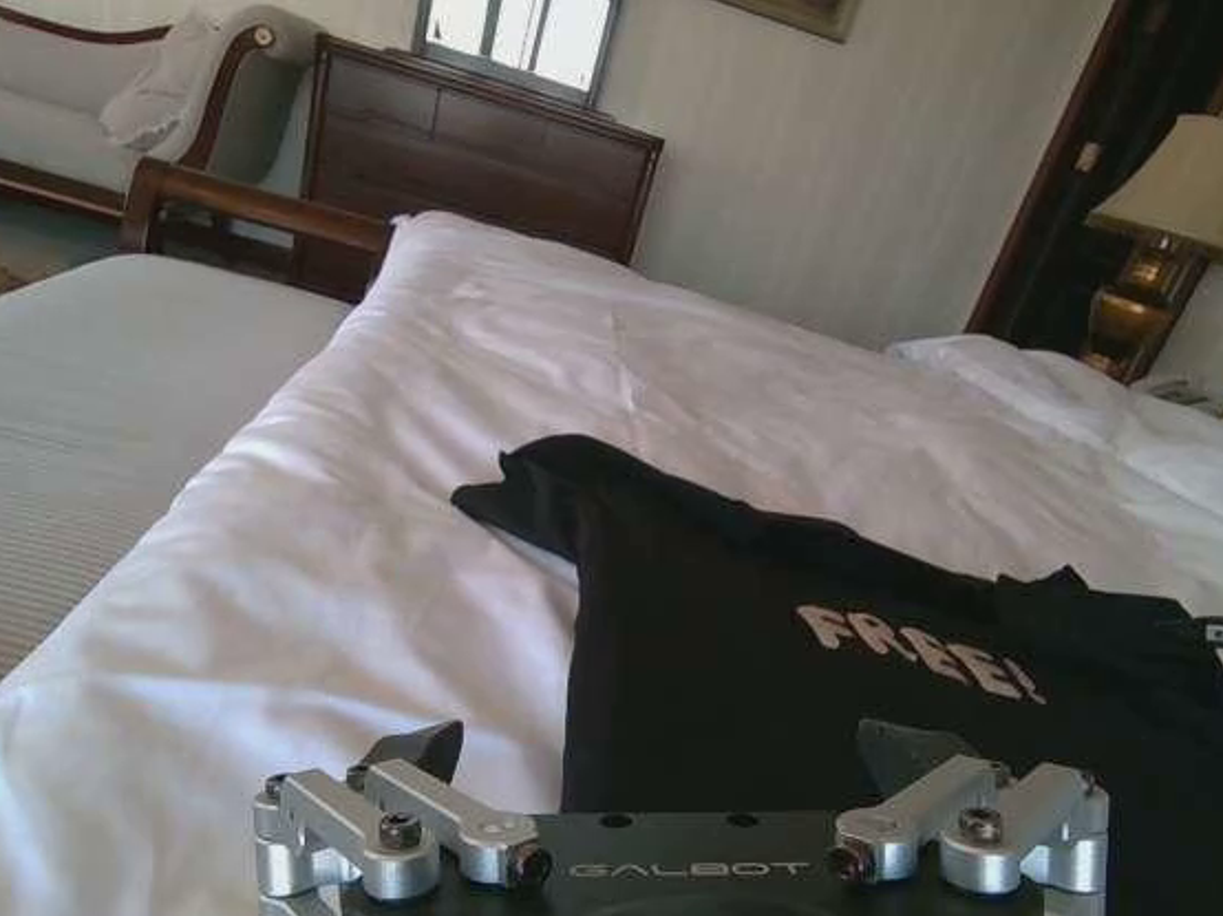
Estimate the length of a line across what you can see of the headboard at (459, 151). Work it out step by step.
Actual size ≈ 113.7 cm
Edge pixels: (311, 117), (647, 196)
Apparent size = sqrt((647 - 311)^2 + (196 - 117)^2) = 345 px
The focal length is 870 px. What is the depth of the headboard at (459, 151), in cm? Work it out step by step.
Distance from the camera = focal length * actual size / apparent size = 870 * 113.7 / 345 = 286.7 cm
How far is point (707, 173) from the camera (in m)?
3.454
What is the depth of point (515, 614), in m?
0.457
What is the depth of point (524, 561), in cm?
51.2
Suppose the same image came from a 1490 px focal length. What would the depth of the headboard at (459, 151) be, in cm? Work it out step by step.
Distance from the camera = focal length * actual size / apparent size = 1490 * 113.7 / 345 = 491.1 cm
